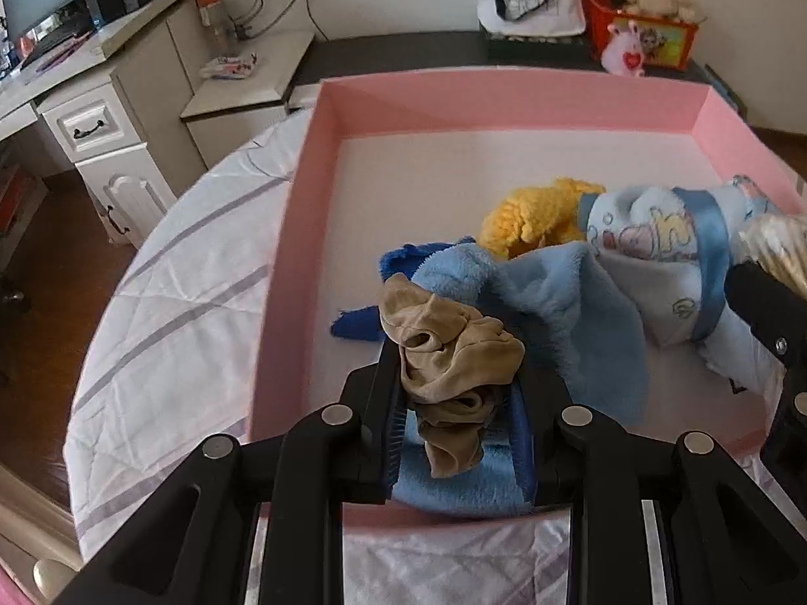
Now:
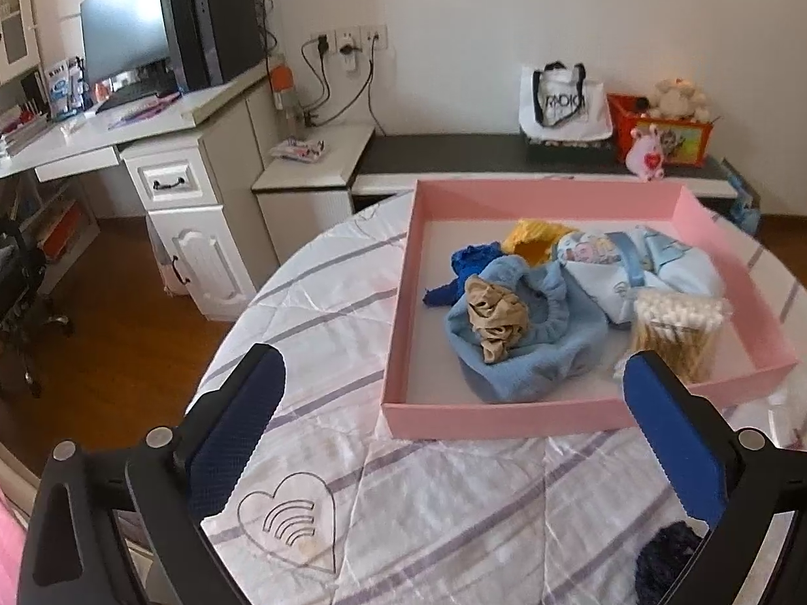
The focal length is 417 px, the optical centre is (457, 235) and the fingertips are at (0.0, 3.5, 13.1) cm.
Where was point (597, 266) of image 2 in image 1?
[653, 266]
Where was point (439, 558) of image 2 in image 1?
out of view
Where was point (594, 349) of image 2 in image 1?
[640, 405]
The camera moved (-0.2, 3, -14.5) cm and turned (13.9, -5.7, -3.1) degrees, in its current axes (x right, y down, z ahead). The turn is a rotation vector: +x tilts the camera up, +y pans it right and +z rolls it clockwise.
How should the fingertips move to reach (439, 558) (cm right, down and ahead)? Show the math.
Match in image 1: out of view, so can't triangulate
Estimated depth ≈ 22.2 cm
Right of the camera ≈ -1.3 cm
Down from the camera ≈ 22.1 cm
Offset = (right, down, depth) - fingertips = (-1.3, 22.1, 22.2) - (0.0, 3.5, 13.1) = (-1.3, 18.6, 9.1) cm
Between the fingers? no
